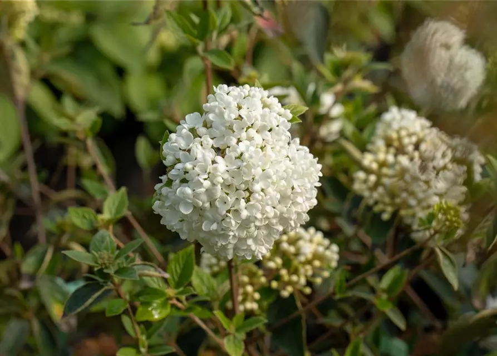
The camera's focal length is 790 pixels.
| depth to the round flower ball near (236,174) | 354 mm |
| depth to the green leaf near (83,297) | 392 mm |
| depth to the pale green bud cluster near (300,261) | 452 mm |
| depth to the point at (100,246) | 403 mm |
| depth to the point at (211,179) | 352 mm |
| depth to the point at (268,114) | 361 mm |
